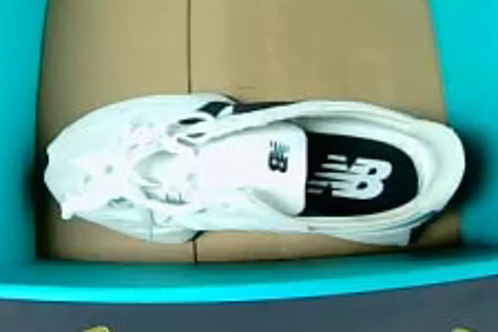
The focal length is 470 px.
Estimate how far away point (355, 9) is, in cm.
37.7
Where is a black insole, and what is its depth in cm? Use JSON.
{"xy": [359, 175], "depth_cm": 31.3}
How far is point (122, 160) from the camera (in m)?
0.275
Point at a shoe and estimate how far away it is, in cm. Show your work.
Pixel: (151, 167)
Edge pixels: (253, 229), (255, 106)
Size in the image = √((255 − 253)² + (229 − 106)²) = 123 px
Actual size ≈ 7.3 cm
Depth = focal length × actual size / size in the image = 470 × 7.3 / 123 = 27.9 cm
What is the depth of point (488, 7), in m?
0.264
